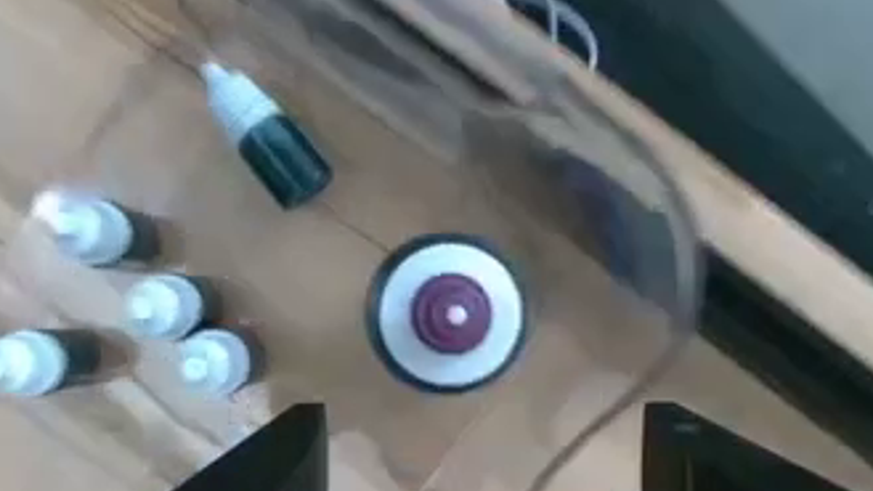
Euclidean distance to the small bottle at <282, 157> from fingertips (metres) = 0.153
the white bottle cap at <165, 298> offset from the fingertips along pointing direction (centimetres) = 10.9
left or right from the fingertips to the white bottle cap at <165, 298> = left
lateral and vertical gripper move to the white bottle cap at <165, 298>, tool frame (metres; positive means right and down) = -0.072, 0.024
